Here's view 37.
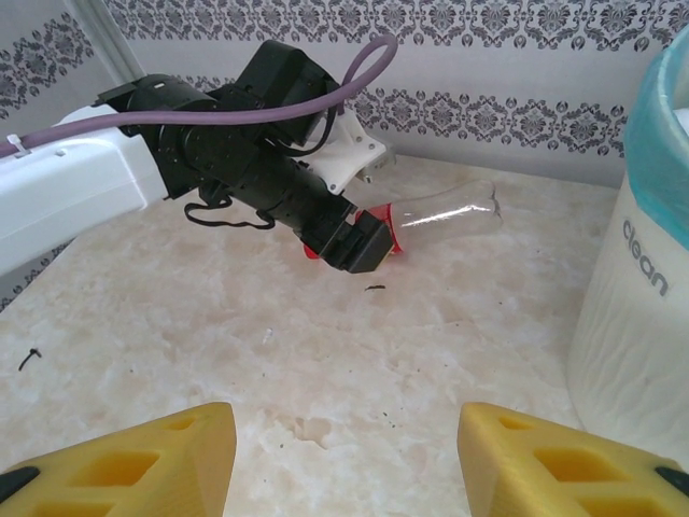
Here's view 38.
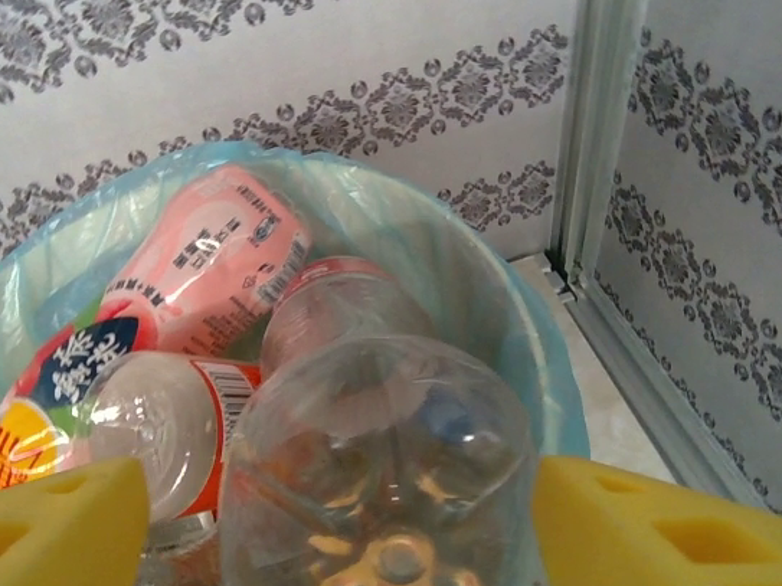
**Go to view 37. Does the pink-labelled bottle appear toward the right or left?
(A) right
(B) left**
A

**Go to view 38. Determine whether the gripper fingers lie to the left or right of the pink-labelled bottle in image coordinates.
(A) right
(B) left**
A

